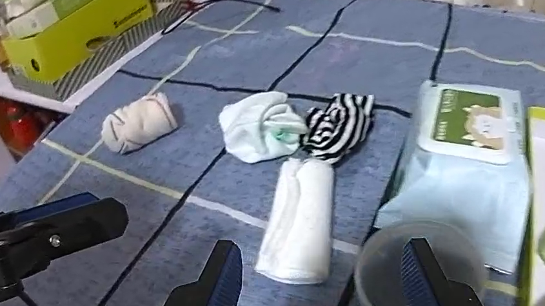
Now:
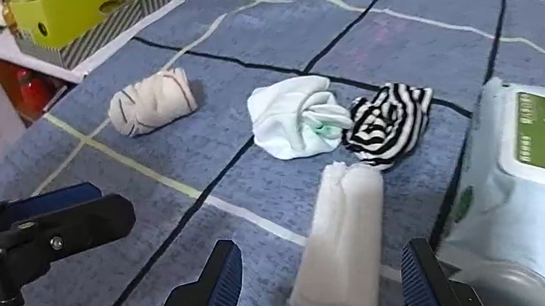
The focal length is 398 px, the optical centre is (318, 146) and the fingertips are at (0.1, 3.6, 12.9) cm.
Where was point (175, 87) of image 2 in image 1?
[158, 108]
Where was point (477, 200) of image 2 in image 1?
[406, 178]
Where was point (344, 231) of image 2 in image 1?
[299, 214]
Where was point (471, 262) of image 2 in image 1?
[400, 226]
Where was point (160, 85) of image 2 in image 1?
[145, 107]
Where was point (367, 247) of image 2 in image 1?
[320, 226]
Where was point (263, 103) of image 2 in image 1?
[231, 116]
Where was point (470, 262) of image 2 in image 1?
[400, 226]
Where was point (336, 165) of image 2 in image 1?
[292, 161]
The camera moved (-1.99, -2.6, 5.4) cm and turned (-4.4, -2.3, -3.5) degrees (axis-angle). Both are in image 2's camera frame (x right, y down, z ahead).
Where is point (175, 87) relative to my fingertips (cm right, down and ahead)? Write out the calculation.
In image 1: (158, 108)
Lens distortion: small
With the camera's turn undone = (158, 108) rotated by (4.4, 2.3, 3.5) degrees = (178, 68)
Disparity in y = 68 - 87 = -19 px
Pixels from centre = 68 - 146 = -78 px
Depth = (focal length × move down - pixels from centre × move ahead) / disparity = (398 × (-2.6) - (-78) × 5.4) / (-19) = (-1034.8 - (-421.2)) / (-19) = -613.6 / (-19) = 32.3 cm
Right of the camera ≈ -12.3 cm
Down from the camera ≈ -5.1 cm
From the fingertips = (right, down, depth) - fingertips = (-12.3, -5.1, 32.3) - (0.1, 3.6, 12.9) = (-12.4, -8.7, 19.4) cm
Is that point where the fingertips would close? no
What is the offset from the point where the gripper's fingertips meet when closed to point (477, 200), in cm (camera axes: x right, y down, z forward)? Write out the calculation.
In image 1: (406, 178)
Lens distortion: too large to triangulate
Depth ≈ 20.8 cm
Right of the camera ≈ 8.9 cm
Down from the camera ≈ 3.0 cm
From the fingertips = (right, down, depth) - fingertips = (8.9, 3.0, 20.8) - (0.1, 3.6, 12.9) = (8.8, -0.6, 7.9) cm
Is that point where the fingertips would close? no
